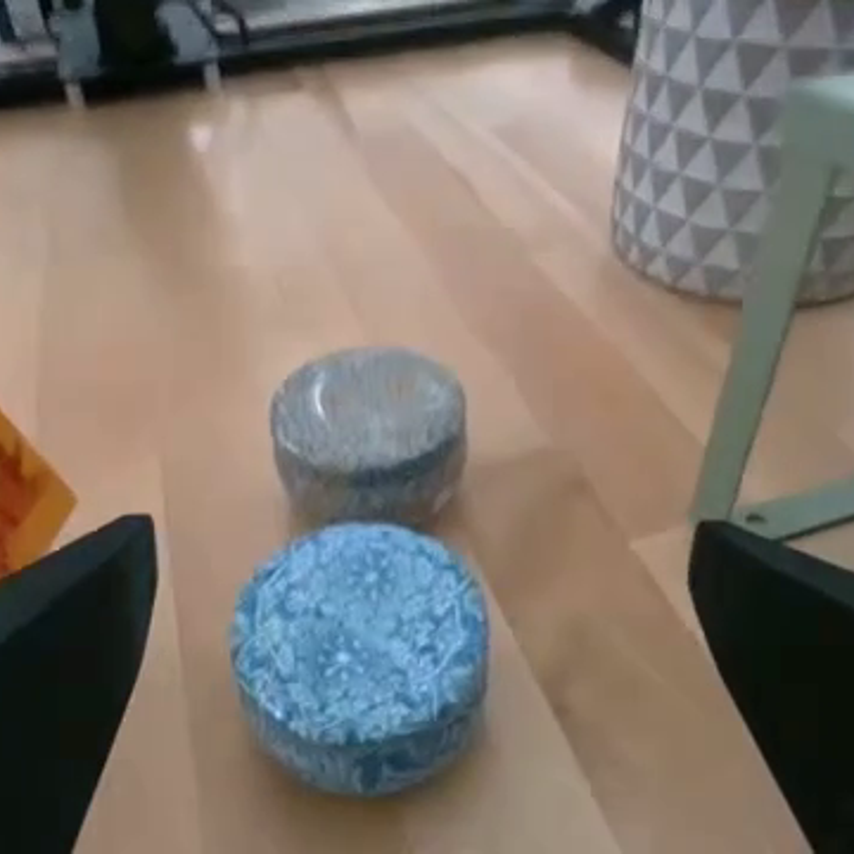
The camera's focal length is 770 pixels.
If the camera pans left, does the planter leave the frame later or earlier than whatever is at the centre right now?
Options: later | earlier

earlier

When rendering a z-buffer whose values increase with distance from the camera, which has the larger value, the planter or the blue patterned candle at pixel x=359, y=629?
Options: the planter | the blue patterned candle

the planter

Suppose a robot drags the planter a little to the left. Relative to the image, is that away from the centre or toward the centre?
Options: away from the centre | toward the centre

toward the centre

Moving straight from the camera at a steady speed, which of the planter or the blue patterned candle would be reached sooner?
Options: the blue patterned candle | the planter

the blue patterned candle

Compared with the blue patterned candle, does the planter have more room between it and the photo's bottom edge?
Options: yes | no

yes

